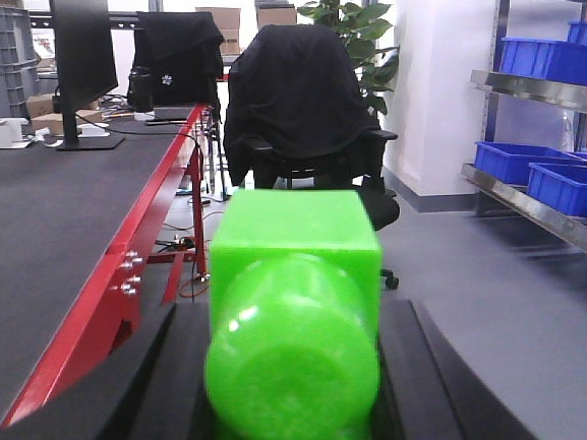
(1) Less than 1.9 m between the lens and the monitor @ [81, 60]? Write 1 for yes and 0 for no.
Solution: 1
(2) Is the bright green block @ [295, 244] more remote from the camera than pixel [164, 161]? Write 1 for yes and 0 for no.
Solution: 0
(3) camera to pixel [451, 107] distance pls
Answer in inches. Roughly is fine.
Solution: about 114 in
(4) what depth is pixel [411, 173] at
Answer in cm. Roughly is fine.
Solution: about 316 cm
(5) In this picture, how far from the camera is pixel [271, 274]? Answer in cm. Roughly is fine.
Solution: about 9 cm
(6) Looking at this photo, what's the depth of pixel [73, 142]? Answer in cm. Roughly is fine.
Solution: about 164 cm
